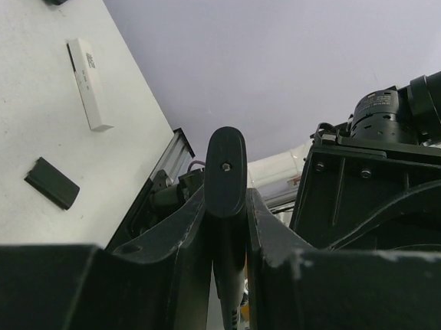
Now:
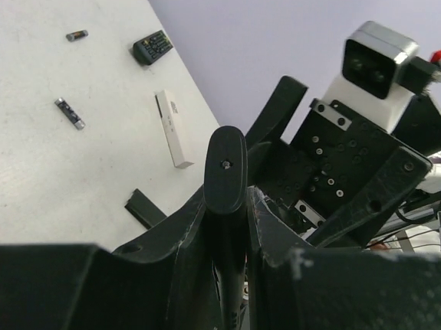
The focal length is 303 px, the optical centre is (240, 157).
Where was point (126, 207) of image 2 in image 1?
[26, 179]
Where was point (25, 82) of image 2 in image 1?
out of view
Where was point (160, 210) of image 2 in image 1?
[72, 181]
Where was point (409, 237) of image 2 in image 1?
hidden
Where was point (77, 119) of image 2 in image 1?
out of view
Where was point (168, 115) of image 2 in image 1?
[83, 70]
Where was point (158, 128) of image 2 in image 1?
[70, 84]
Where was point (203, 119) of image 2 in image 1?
[127, 75]
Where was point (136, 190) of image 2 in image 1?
[40, 159]
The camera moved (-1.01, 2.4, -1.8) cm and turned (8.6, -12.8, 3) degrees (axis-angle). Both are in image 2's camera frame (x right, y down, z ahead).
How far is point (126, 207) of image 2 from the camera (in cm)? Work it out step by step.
Same point in image 1: (26, 179)
Lens distortion: small
Without the rotation = (26, 179) rotated by (-8.6, 12.8, -3) degrees = (114, 229)
Parallax in y = 229 - 207 = 22 px
Pixels from centre = 229 - 157 = 72 px
Depth = (focal length × move down - pixels from centre × move ahead) / parallax = (303 × 2.4 - 72 × (-1.8)) / 22 = (727.2 - (-129.6)) / 22 = 856.8 / 22 = 38.9 cm
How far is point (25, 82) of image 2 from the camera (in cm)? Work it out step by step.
Same point in image 1: out of view, so can't triangulate
Estimated depth ≈ 33.4 cm
